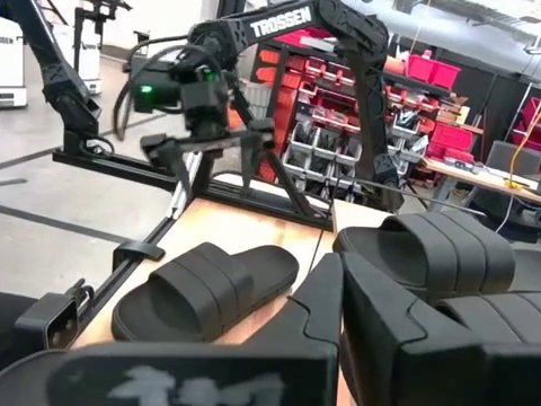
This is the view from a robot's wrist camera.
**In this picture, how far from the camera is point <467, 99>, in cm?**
405.2

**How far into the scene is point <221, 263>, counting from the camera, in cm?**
41.3

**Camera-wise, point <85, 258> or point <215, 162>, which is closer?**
point <215, 162>

